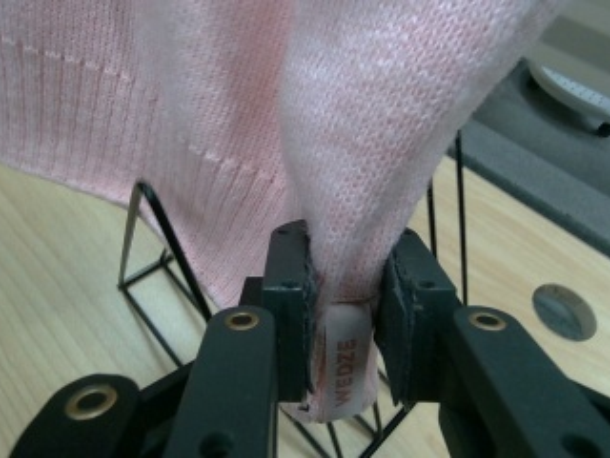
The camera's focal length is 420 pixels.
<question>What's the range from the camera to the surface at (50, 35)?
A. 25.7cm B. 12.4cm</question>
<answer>B</answer>
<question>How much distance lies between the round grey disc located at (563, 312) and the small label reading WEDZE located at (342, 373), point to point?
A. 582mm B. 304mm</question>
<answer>B</answer>
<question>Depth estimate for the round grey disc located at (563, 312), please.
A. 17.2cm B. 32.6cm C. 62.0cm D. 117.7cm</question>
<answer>B</answer>
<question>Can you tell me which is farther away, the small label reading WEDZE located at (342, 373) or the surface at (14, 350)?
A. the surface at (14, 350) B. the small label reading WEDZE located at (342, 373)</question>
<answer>A</answer>
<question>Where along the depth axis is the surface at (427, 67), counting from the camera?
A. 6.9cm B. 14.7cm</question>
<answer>A</answer>
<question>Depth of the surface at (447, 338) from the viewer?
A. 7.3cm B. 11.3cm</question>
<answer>A</answer>
